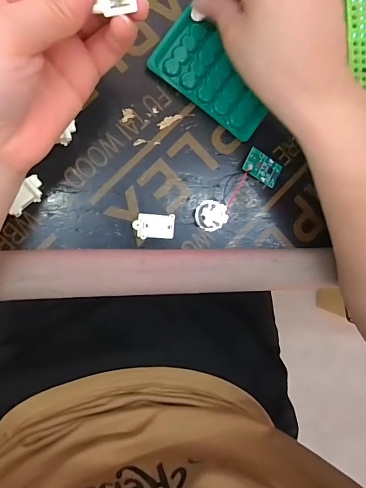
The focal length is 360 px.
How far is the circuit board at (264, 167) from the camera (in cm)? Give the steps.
Edge pixels: (245, 157), (277, 178)
Actual size ≈ 3.0 cm
Size in pixels = √((277 - 245)² + (178 - 157)²) = 38 px
Depth = focal length × actual size / size in pixels = 360 × 3.0 / 38 = 28.4 cm
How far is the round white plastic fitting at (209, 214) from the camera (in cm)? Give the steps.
Edge pixels: (193, 215), (229, 215)
Actual size ≈ 2.7 cm
Size in pixels = 229 - 193 = 36 px
Depth = focal length × actual size / size in pixels = 360 × 2.7 / 36 = 27.0 cm
